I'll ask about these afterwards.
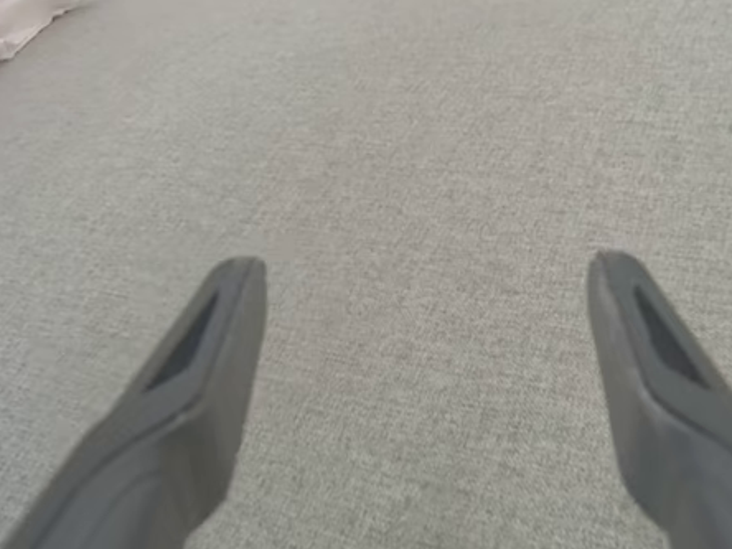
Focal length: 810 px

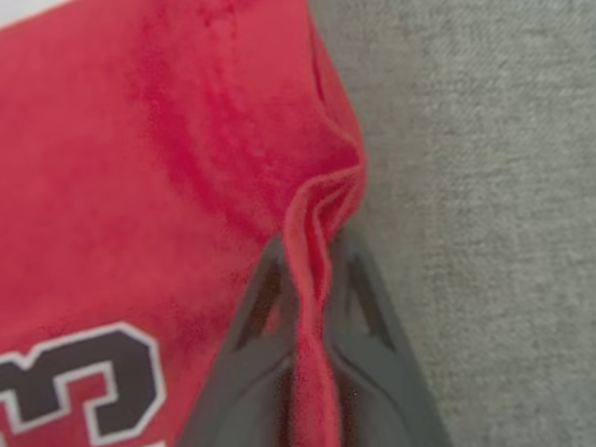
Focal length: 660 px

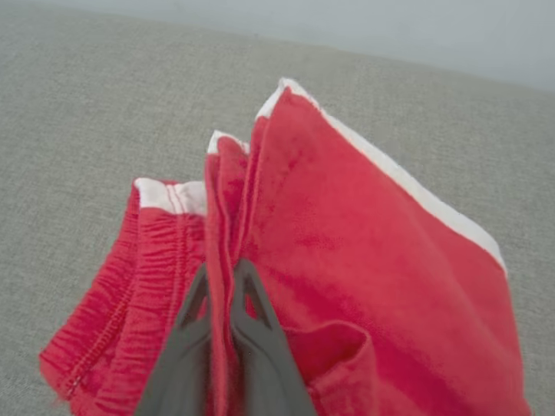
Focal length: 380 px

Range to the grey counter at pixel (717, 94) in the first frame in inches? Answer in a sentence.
The grey counter at pixel (717, 94) in the first frame appears at a camera distance of 9.7 inches.

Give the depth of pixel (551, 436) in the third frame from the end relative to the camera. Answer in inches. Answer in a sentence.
The depth of pixel (551, 436) in the third frame from the end is 6.9 inches.

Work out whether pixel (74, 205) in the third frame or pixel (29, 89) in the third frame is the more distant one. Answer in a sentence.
Between pixel (74, 205) in the third frame and pixel (29, 89) in the third frame, the one lying at greater depth is pixel (29, 89) in the third frame.

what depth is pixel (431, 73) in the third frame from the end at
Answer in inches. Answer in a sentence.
The estimated depth of pixel (431, 73) in the third frame from the end from the camera is 12.2 inches.

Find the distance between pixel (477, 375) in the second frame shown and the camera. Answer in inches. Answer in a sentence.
Pixel (477, 375) in the second frame shown appears at a camera distance of 3.8 inches.

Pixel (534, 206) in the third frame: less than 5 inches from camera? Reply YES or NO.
NO

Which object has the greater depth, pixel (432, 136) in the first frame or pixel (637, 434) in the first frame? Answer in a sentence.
Comparing pixel (432, 136) in the first frame with pixel (637, 434) in the first frame, the object at greater depth is pixel (432, 136) in the first frame.

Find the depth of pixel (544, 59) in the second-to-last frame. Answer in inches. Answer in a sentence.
The distance from the camera to pixel (544, 59) in the second-to-last frame is 4.2 inches.

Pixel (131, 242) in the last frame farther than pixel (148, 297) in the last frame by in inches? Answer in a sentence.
Pixel (131, 242) in the last frame is more remote from the camera than pixel (148, 297) in the last frame by 1.0 inches.

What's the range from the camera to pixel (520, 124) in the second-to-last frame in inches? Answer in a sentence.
By my estimate, pixel (520, 124) in the second-to-last frame is 4.1 inches from the camera.

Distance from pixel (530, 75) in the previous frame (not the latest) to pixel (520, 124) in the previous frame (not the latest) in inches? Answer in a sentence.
As the crow flies, pixel (520, 124) in the previous frame (not the latest) to pixel (530, 75) in the previous frame (not the latest) is 0.3 inches.

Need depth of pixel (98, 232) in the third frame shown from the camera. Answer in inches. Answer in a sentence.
The depth of pixel (98, 232) in the third frame shown is 7.2 inches.

